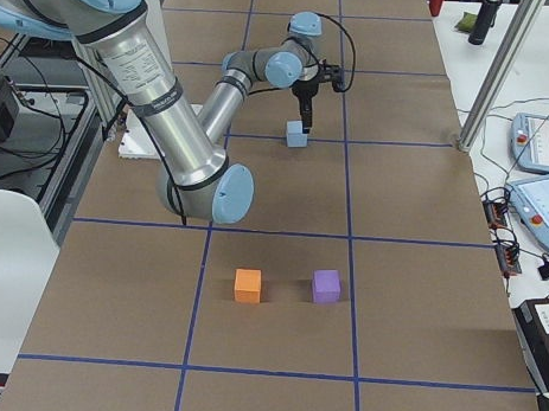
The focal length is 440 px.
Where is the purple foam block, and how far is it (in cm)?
(326, 282), 108.2 cm
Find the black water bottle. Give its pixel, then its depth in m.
(486, 15), 1.904 m
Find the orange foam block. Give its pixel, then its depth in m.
(248, 282), 1.077 m
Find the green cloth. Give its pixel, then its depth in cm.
(466, 24), 203.3 cm
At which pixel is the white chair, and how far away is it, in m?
(10, 238), 1.531 m
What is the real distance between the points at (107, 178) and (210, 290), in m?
0.526
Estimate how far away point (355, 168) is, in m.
1.393
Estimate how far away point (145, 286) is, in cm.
114.2
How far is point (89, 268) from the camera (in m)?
1.173
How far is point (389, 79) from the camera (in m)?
1.655
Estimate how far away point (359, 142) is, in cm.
145.9
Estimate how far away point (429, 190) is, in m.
1.340
